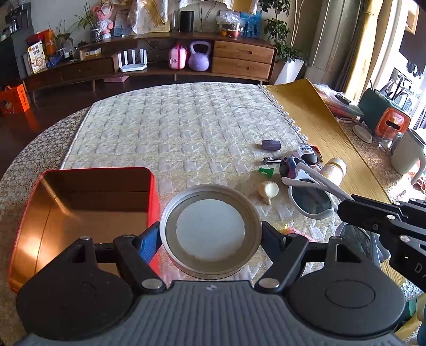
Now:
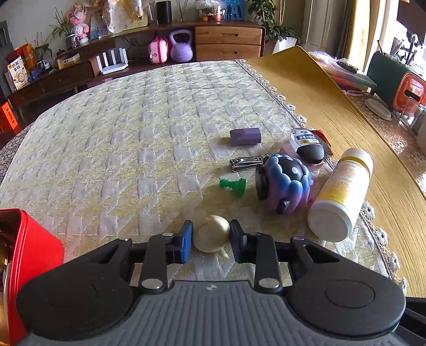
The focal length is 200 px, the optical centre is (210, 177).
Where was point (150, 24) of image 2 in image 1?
[171, 30]
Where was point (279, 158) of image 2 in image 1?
[294, 158]
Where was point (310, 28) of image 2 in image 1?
[318, 53]
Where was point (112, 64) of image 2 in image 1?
[131, 63]
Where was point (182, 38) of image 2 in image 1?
[201, 49]
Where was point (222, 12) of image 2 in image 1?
[240, 29]
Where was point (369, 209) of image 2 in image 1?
hidden
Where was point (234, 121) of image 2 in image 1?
[262, 134]
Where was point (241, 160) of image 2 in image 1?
[270, 158]
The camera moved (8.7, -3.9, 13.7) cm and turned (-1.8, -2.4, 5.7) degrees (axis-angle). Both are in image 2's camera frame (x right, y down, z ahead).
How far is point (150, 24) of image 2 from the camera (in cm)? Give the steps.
Same point in image 1: (171, 30)
Lens distortion: too large to triangulate
Depth by eye ≈ 124.1 cm
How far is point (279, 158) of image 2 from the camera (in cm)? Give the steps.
Same point in image 1: (294, 158)
Lens distortion: too large to triangulate
Depth by eye ≈ 16.4 cm
